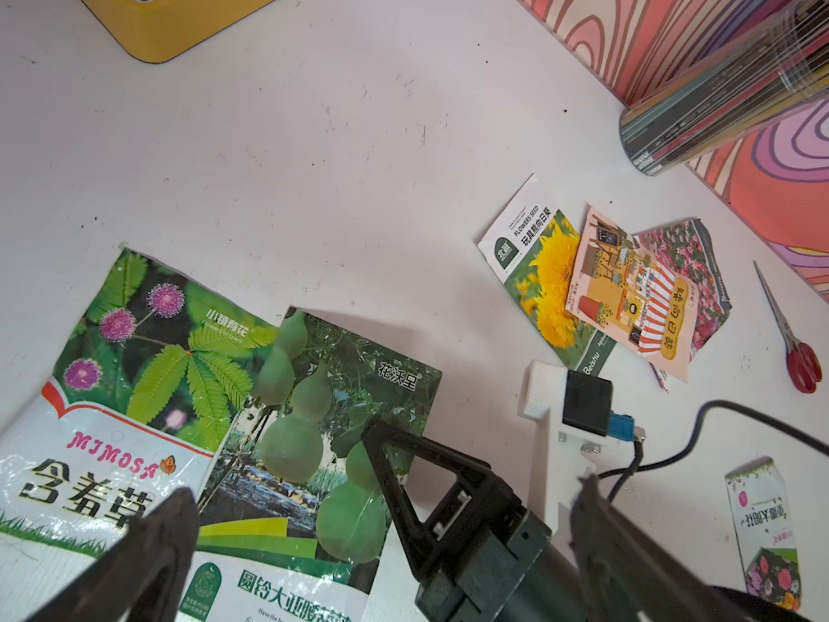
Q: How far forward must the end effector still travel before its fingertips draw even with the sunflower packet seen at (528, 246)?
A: 276 millimetres
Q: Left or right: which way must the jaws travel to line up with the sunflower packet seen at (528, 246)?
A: right
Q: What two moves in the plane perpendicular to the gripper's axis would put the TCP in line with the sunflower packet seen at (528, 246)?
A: 142 millimetres to the right, 34 millimetres down
